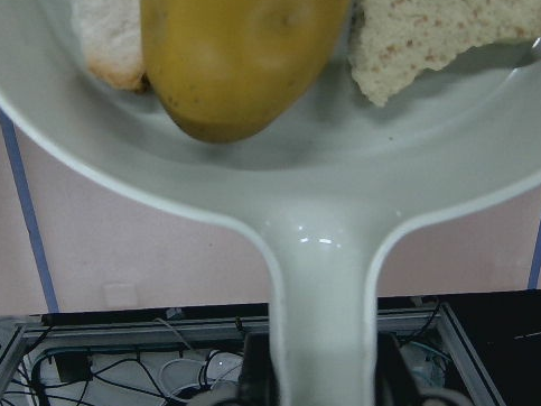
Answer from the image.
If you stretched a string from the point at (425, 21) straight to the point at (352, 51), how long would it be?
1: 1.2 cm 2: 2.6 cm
2

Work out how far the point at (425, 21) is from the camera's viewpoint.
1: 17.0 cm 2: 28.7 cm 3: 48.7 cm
1

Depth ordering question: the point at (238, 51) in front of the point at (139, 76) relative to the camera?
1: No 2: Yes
2

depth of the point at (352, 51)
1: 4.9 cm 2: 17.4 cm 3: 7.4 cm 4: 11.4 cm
2

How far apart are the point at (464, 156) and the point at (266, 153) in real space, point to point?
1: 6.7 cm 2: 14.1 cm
1

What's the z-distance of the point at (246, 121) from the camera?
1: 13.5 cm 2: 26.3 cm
1

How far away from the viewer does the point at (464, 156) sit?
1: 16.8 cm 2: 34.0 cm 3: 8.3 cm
1

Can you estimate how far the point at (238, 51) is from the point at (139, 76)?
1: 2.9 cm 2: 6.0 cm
2

